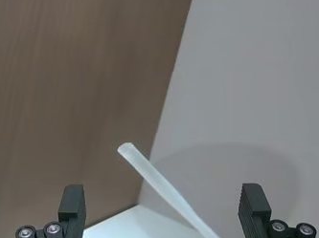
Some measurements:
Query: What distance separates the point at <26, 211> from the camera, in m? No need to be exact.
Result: 0.58 metres.
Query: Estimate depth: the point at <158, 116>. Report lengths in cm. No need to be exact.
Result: Around 90 centimetres.
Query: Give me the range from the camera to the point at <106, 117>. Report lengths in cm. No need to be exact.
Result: Maybe 70 centimetres.
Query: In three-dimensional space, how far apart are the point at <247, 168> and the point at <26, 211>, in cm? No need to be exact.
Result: That's roughly 47 centimetres.
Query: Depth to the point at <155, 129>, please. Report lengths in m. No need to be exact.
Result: Depth: 0.91 metres.
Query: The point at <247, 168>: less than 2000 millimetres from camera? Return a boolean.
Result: True
